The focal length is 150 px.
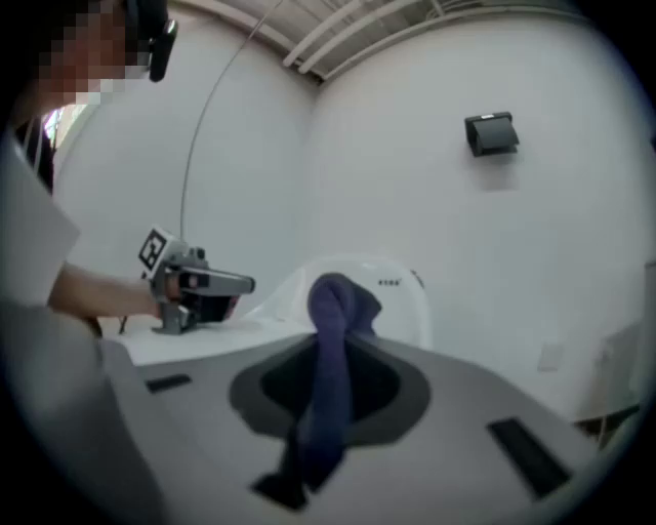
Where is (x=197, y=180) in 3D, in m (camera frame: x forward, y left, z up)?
(0.598, 0.679, 0.398)

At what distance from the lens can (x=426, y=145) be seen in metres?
0.516

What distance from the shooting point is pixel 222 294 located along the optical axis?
0.214 m

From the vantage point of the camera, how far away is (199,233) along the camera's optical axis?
621mm

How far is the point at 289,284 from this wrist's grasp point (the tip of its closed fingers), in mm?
346

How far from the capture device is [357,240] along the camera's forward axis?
0.721 metres

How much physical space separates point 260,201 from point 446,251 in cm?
95.1

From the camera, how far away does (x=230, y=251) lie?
72.1 cm

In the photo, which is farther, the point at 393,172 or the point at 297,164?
the point at 297,164

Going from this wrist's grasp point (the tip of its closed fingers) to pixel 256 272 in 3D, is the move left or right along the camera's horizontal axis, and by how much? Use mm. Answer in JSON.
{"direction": "left", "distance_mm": 400}

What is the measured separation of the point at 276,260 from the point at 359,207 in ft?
1.840

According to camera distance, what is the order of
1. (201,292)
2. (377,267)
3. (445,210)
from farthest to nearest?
(445,210) → (377,267) → (201,292)

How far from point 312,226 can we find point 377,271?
29.47 inches

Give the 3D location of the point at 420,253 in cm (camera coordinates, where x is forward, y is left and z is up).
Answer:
(51.8, -32.9, 1.8)

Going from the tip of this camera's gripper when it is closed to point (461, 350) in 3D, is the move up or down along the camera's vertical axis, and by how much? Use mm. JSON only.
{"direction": "down", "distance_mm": 241}

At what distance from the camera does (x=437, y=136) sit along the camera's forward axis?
482 millimetres

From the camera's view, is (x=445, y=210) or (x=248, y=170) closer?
(x=445, y=210)

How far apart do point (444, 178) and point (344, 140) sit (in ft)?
2.317

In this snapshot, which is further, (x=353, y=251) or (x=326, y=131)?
(x=326, y=131)

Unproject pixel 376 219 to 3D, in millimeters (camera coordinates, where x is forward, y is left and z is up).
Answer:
(662, -206, 173)

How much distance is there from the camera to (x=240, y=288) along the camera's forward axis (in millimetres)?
234

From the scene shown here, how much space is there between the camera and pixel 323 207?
924 mm

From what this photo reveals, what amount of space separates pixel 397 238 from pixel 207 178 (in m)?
0.969

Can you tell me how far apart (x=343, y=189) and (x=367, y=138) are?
337mm

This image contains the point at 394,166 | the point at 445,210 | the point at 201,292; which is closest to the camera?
the point at 201,292

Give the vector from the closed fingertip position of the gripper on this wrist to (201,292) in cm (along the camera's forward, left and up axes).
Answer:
(9.2, 19.4, 0.0)

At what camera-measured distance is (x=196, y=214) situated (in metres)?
0.608
